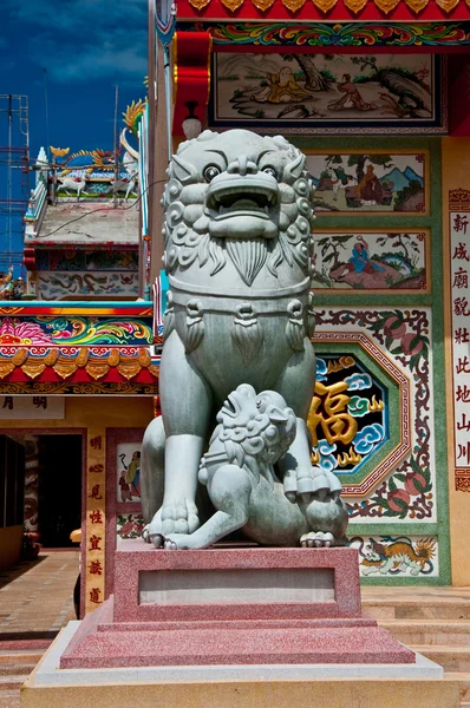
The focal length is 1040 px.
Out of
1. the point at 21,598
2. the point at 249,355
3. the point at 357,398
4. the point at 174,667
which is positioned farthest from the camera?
the point at 21,598

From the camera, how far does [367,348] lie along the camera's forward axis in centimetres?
810

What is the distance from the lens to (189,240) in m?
4.53

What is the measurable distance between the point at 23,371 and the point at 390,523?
3374 mm

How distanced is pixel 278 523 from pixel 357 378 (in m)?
4.10

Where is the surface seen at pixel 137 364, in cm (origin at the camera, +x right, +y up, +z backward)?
(-85, -9, -899)

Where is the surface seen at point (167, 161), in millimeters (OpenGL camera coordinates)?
(-699, 1989, -10672)

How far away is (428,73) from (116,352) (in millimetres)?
3496

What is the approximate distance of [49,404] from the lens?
9617 millimetres

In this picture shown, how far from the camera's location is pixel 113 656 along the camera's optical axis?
3666 millimetres

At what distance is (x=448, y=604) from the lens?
22.1 ft

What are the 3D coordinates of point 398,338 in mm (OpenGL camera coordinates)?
(1285, 125, -8141)

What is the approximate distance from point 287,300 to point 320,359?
3.65 m

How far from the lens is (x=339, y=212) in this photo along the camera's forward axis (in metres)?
8.22

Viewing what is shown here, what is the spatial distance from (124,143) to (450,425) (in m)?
16.7

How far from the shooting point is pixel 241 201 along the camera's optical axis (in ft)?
14.8

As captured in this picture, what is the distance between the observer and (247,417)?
13.6 ft

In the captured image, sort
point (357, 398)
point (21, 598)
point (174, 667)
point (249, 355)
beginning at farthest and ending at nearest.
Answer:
point (21, 598), point (357, 398), point (249, 355), point (174, 667)

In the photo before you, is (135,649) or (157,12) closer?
(135,649)

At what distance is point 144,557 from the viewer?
3951mm

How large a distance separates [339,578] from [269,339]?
1055 mm

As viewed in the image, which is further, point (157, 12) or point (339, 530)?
point (157, 12)
